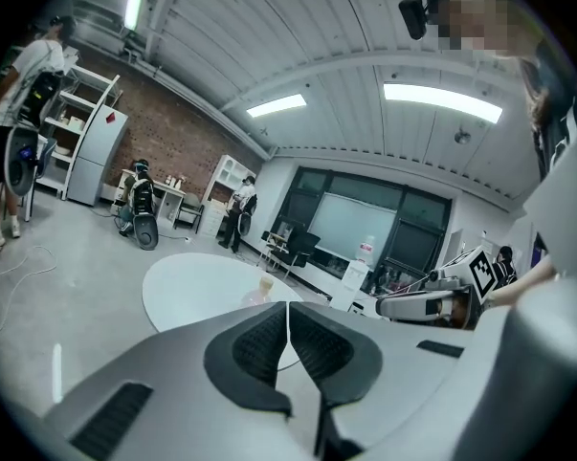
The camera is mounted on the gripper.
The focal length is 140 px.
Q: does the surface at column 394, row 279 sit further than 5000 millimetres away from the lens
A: No.
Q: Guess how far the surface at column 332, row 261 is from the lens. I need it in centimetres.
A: 279.1 centimetres.
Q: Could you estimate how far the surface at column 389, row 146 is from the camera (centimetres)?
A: 195.5 centimetres.
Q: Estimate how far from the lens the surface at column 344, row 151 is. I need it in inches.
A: 104.7 inches.
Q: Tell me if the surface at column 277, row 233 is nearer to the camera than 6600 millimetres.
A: Yes.
